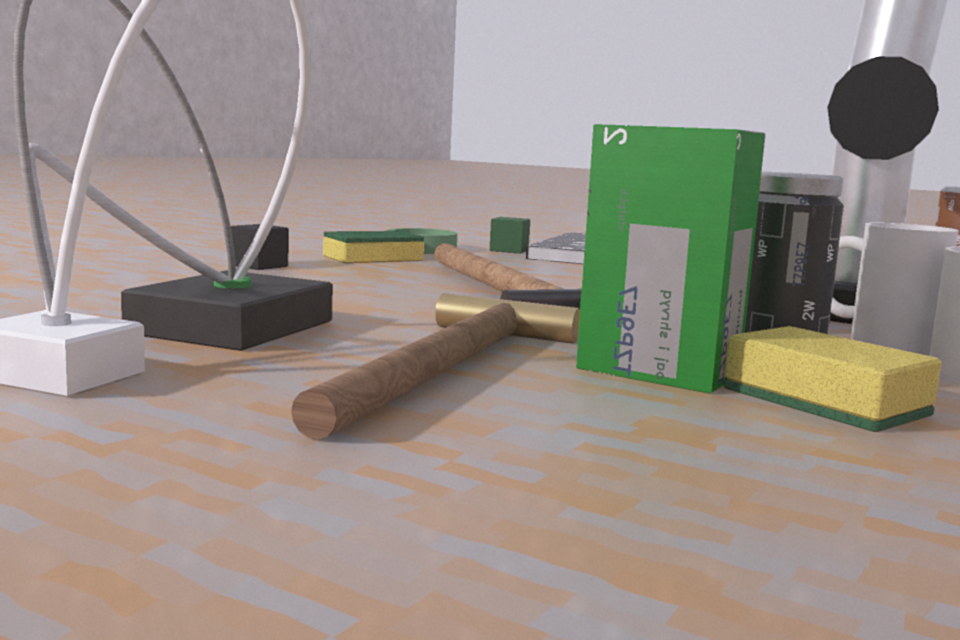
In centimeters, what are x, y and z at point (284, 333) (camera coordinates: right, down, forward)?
(-14.1, 1.0, 66.1)

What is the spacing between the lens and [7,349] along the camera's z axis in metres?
0.50

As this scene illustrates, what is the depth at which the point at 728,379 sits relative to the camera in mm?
578

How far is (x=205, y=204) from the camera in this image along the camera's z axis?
68.90 inches

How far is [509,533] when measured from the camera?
0.35 metres

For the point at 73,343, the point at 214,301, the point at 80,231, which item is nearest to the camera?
the point at 73,343

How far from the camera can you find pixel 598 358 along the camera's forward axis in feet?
1.98

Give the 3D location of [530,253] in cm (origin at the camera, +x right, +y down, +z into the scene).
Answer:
(6.5, -8.5, 117.1)

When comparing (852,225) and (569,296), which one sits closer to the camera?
(569,296)

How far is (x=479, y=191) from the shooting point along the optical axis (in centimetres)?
264.1

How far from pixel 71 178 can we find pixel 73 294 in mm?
249

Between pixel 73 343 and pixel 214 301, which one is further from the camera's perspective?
pixel 214 301

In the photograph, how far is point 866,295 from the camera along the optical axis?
2.355 feet

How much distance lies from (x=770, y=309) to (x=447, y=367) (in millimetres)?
237

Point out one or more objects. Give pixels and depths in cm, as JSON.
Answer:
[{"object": "sponge", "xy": [373, 246], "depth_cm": 106.5}, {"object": "jar", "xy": [795, 252], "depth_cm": 62.9}]

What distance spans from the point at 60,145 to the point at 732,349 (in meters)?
3.77

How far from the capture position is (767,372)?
1.815ft

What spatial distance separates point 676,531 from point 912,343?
43.0 cm
